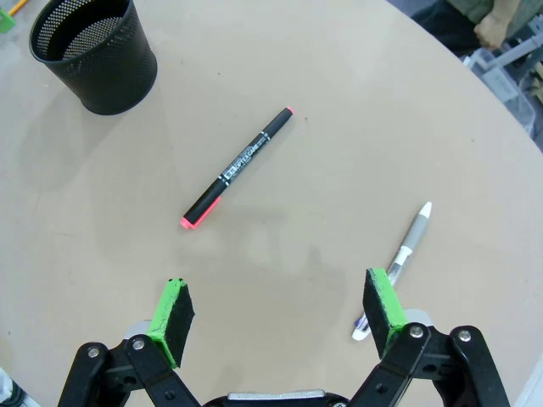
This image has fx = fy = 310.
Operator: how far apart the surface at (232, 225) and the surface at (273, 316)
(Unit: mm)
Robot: It's about 82 mm.
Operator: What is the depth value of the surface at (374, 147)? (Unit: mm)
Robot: That's 269 mm.
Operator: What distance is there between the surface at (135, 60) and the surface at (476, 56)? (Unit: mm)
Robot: Around 1803 mm.
